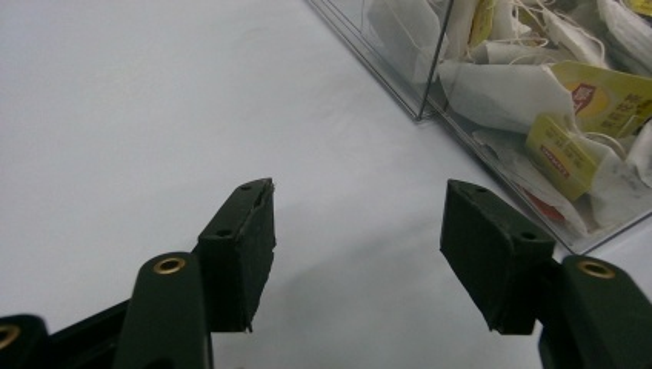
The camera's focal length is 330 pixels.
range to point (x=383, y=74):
7.5 inches.
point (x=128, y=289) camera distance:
4.6 inches.
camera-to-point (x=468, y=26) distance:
5.3 inches.
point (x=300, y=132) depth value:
6.5 inches.
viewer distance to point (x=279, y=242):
5.1 inches.
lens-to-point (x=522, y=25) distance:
4.8 inches.
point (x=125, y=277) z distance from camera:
4.7 inches.
